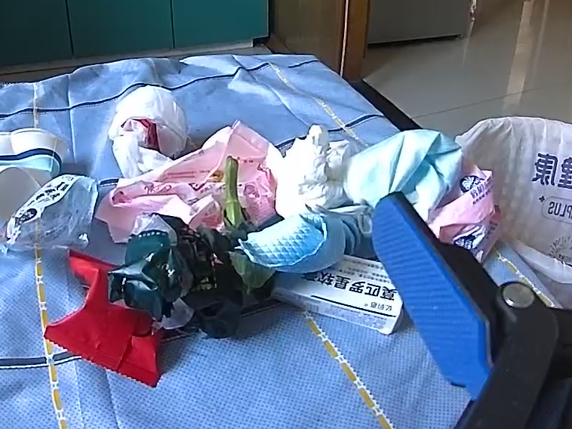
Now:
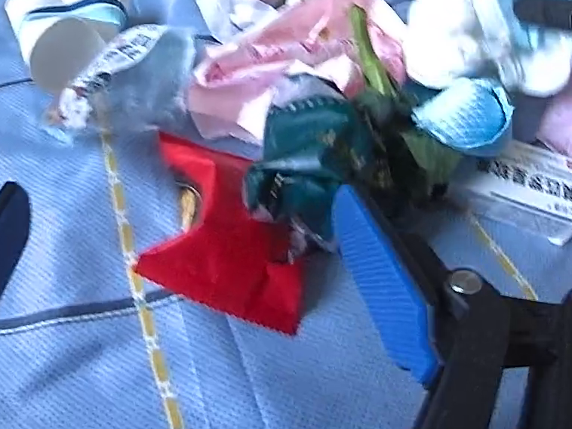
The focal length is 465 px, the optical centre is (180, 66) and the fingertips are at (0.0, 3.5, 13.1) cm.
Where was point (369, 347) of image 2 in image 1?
[204, 399]
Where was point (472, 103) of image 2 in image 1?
[294, 234]
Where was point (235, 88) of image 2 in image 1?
[134, 209]
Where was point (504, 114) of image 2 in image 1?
[319, 242]
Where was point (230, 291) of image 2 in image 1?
[107, 353]
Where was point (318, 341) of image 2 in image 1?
[168, 392]
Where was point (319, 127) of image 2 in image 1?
[149, 249]
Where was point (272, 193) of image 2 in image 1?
[121, 289]
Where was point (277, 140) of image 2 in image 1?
[130, 255]
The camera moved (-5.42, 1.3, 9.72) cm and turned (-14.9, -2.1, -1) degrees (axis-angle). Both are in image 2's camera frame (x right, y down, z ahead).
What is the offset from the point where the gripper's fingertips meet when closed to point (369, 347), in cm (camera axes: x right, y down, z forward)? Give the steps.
In image 1: (204, 399)
Lens distortion: too large to triangulate
Depth ≈ 14.4 cm
Right of the camera ≈ 7.3 cm
Down from the camera ≈ 10.8 cm
Offset = (right, down, depth) - fingertips = (7.3, 10.8, 14.4) - (0.0, 3.5, 13.1) = (7.3, 7.3, 1.3) cm
Between the fingers? no
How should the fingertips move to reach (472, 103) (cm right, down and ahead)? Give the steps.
In image 1: (294, 234)
Lens distortion: too large to triangulate
Depth ≈ 16.7 cm
Right of the camera ≈ 12.3 cm
Down from the camera ≈ 1.5 cm
Offset = (right, down, depth) - fingertips = (12.3, 1.5, 16.7) - (0.0, 3.5, 13.1) = (12.3, -2.0, 3.6) cm
Between the fingers? no
